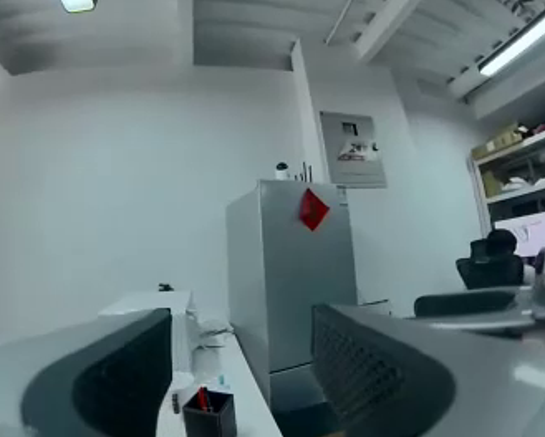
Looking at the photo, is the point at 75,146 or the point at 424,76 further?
the point at 424,76

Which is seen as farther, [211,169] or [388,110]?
[388,110]

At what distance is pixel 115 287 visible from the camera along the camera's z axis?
1.362m

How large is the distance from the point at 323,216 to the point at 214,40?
5.386ft

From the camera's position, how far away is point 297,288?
1081mm

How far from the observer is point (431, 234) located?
5.936 ft

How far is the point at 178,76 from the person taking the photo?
1.626 meters

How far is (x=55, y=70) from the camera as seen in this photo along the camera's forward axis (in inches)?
53.06

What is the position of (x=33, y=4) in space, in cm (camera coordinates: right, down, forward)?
(-163.1, -145.7, 86.6)

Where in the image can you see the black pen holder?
(211,417)

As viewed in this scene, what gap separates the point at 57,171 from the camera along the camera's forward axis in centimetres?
131.1

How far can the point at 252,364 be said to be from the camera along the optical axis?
1.141 meters

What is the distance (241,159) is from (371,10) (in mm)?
1551

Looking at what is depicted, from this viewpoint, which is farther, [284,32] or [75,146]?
[284,32]

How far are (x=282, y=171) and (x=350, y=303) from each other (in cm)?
73.3

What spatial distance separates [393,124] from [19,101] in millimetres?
3043

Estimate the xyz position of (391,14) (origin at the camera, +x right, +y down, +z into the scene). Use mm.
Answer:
(914, -1417, 1382)

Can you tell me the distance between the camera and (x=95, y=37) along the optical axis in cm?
133.2
